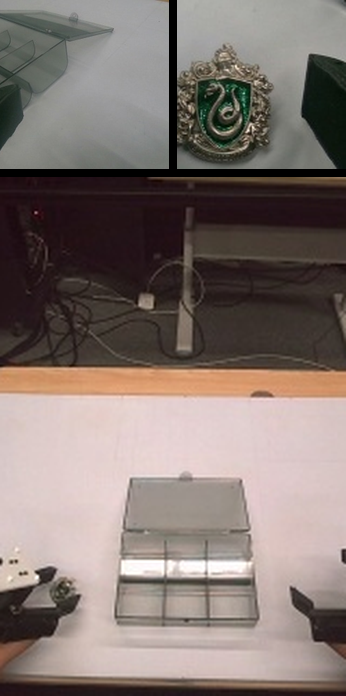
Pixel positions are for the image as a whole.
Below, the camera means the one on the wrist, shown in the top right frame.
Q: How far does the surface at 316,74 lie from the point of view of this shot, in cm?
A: Roughly 9.3 cm from the viewpoint.
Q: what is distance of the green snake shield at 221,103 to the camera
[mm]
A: 100 mm or so.
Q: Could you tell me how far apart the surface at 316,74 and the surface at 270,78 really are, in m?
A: Close to 0.031 m.
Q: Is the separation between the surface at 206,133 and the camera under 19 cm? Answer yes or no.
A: Yes.
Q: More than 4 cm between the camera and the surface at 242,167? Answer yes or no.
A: Yes.
